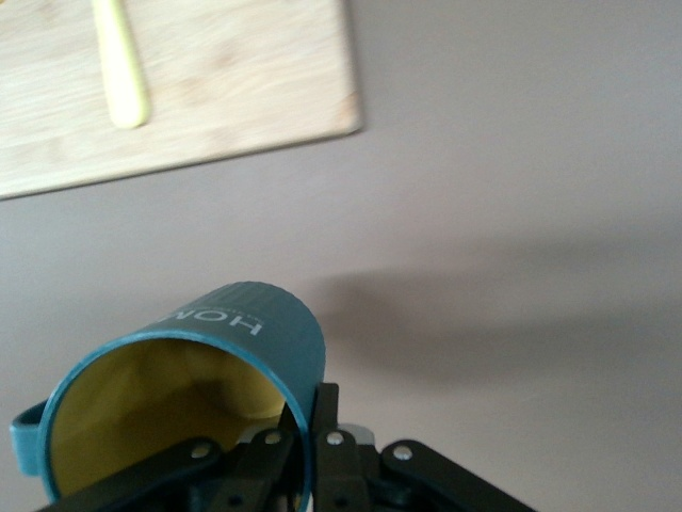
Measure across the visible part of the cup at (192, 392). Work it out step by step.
Real size ≈ 7.8 cm
Endpoints: (57, 387), (314, 397)
Apparent size = √((314 - 57)² + (397 - 387)²) = 257 px
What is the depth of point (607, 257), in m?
0.271
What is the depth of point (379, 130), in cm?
28.6
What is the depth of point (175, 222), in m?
0.326
